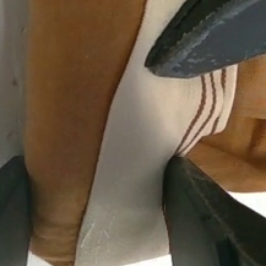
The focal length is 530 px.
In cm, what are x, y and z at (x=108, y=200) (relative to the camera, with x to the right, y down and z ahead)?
(-0.6, 1.7, 13.8)

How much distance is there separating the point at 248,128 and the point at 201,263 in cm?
7.6

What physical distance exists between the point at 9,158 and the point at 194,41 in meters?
0.06

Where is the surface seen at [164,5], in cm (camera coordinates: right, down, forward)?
(0.6, -2.5, 10.4)

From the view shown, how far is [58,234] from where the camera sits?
14.3cm

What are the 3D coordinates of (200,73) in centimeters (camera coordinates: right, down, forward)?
(1.5, -1.3, 11.6)

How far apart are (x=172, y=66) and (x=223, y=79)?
0.03 m

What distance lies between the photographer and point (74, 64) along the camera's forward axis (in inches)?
4.29

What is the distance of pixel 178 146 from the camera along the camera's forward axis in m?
0.14

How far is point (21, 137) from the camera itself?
143mm

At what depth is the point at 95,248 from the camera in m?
0.15

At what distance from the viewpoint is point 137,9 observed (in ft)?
0.34

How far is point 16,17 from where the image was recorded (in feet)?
0.39

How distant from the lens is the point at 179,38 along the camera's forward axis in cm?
10.4

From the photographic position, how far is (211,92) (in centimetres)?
13.0
